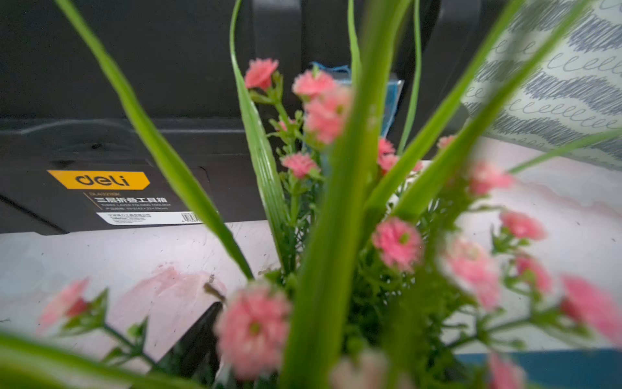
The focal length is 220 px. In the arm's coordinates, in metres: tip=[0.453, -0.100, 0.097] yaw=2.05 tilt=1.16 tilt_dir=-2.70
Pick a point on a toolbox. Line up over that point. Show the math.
Toolbox: pixel (101, 151)
Spot straight below the gripper: (296, 340)
Offset right in the image ≈ -0.104 m
Offset up in the image ≈ 0.058 m
Image right, in the arm's axes = (cos(yaw), sin(yaw)) = (cos(2.05), sin(2.05)) = (-0.461, 0.887)
Image up, in the arm's axes = (-sin(yaw), cos(yaw)) = (-0.887, -0.461)
Move = offset right × image right + offset up × image up = -0.104 × (-0.461, 0.887) + 0.058 × (-0.887, -0.461) = (-0.004, -0.119) m
Target = tip + move = (0.453, -0.100) + (-0.004, -0.119) = (0.449, -0.219) m
Length of the move = √((-0.004)² + (-0.119)²) = 0.119 m
Lined up already (within 0.02 m)? 0.119 ≥ 0.02, so no
